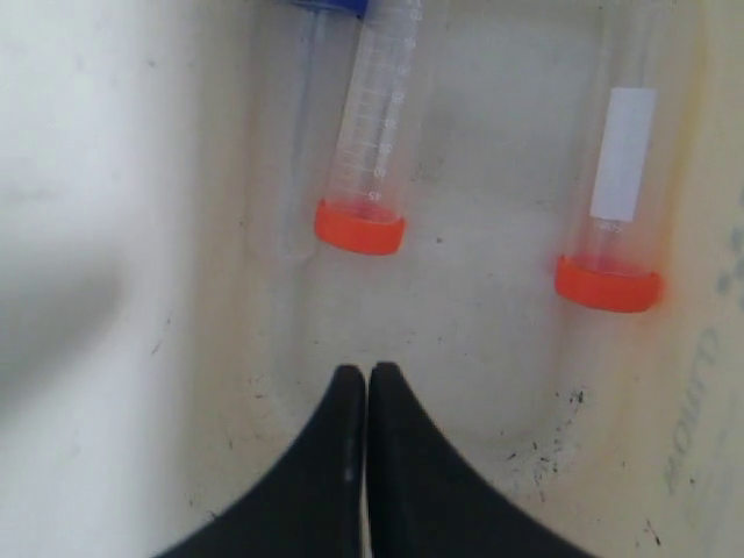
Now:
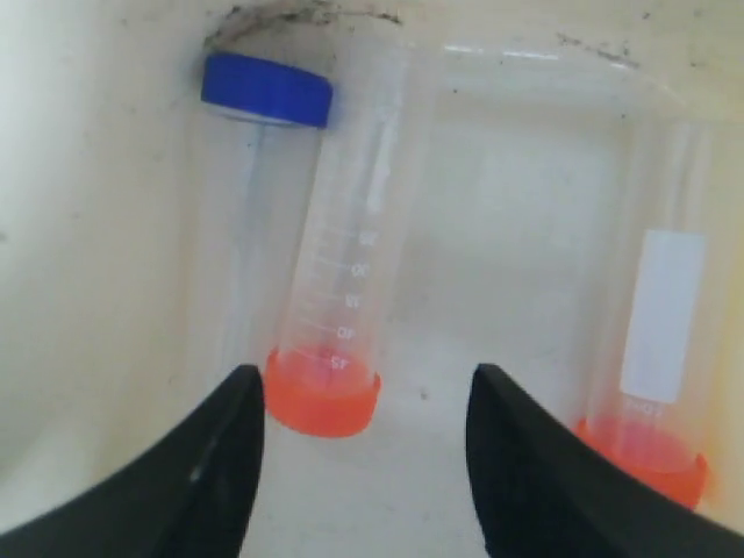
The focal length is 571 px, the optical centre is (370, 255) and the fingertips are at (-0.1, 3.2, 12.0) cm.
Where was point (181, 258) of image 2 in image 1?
[251, 121]
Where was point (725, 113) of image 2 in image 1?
out of view
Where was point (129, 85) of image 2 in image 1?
out of view
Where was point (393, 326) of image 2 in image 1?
[416, 181]
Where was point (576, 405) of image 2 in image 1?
[560, 238]
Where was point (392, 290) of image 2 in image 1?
[416, 151]
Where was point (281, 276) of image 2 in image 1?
[328, 137]
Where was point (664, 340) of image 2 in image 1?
[624, 172]
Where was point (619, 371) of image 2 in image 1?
[590, 201]
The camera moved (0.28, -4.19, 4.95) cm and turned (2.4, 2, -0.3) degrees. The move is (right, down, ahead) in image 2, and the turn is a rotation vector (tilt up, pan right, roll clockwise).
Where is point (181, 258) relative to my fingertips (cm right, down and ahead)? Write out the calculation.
In image 1: (251, 121)
Lens distortion: small
With the camera's turn undone = (251, 121) rotated by (-2.4, -2, 0.3) degrees = (232, 144)
Disparity in y = 144 − 258 = -114 px
Pixels from centre = 144 − 255 = -111 px
Depth = (focal length × move down − pixels from centre × move ahead) ÷ disparity = (571 × (-4.19) − (-111) × 4.95) ÷ (-114) = (-2392.49 − (-549.45)) ÷ (-114) = -1843.04 ÷ (-114) = 16.2 cm
Right of the camera = (x − centre x) × depth ÷ focal length = (181 − 370) × 16.2 ÷ 571 = -5.4 cm
Down from the camera = (y − centre y) × depth ÷ focal length = (258 − 255) × 16.2 ÷ 571 = 0.1 cm
From the fingertips = (right, down, depth) − fingertips = (-5.4, 0.1, 16.2) − (-0.1, 3.2, 12.0) = (-5.3, -3.1, 4.2) cm
Between the fingers? no
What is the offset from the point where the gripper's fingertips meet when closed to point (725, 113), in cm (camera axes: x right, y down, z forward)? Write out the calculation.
In image 1: out of view, so can't triangulate
Depth by eye ≈ 14.7 cm
Right of the camera = (x − centre x) × depth ÷ focal length = (725 − 370) × 14.7 ÷ 571 = 9.1 cm
Down from the camera = (y − centre y) × depth ÷ focal length = (113 − 255) × 14.7 ÷ 571 = -3.7 cm
From the fingertips = (right, down, depth) − fingertips = (9.1, -3.7, 14.7) − (-0.1, 3.2, 12.0) = (9.2, -6.9, 2.7) cm
Between the fingers? no
